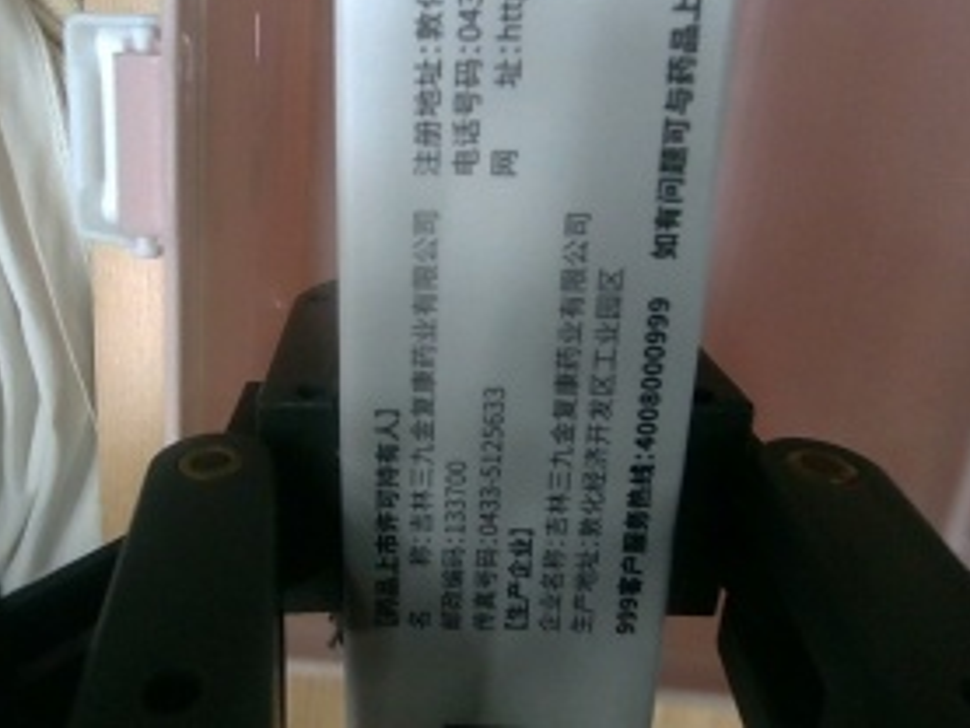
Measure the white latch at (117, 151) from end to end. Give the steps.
Actual size ≈ 4.0 cm
Edge pixels: (113, 14), (120, 241)
Size in pixels = √((120 − 113)² + (241 − 14)²) = 227 px
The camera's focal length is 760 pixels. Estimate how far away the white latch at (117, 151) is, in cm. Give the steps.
Distance = focal length × actual size / size in pixels = 760 × 4.0 / 227 = 13.4 cm
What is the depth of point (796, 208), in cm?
25.5
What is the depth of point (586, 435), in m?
0.07
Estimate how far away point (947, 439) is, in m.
0.27
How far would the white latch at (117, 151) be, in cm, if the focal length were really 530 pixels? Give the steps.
Distance = focal length × actual size / size in pixels = 530 × 4.0 / 227 = 9.3 cm
